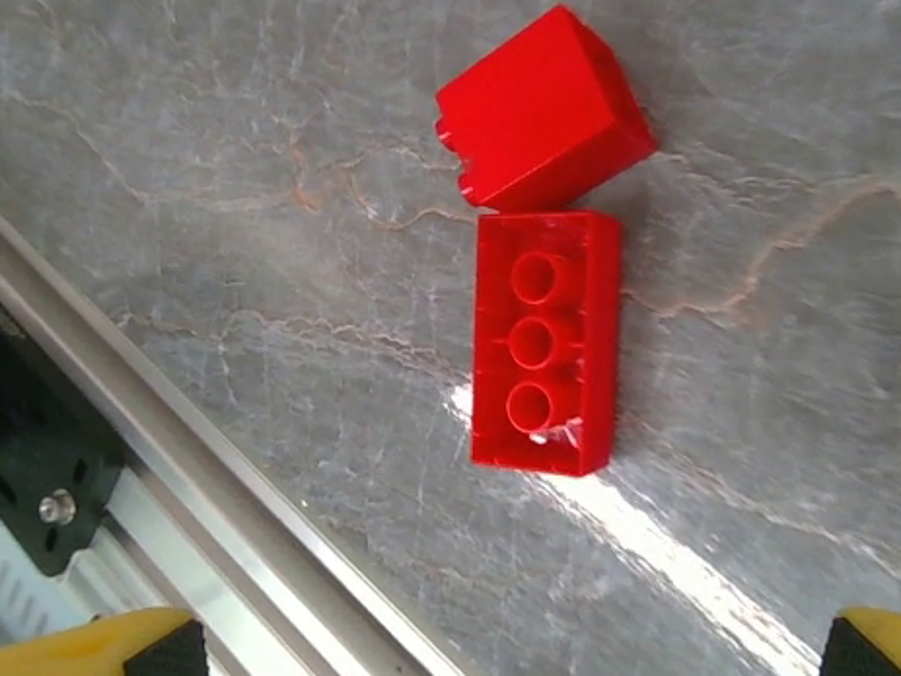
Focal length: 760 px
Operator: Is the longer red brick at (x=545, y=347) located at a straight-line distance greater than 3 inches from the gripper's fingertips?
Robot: Yes.
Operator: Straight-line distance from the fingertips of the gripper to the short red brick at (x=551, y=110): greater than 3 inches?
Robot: Yes.
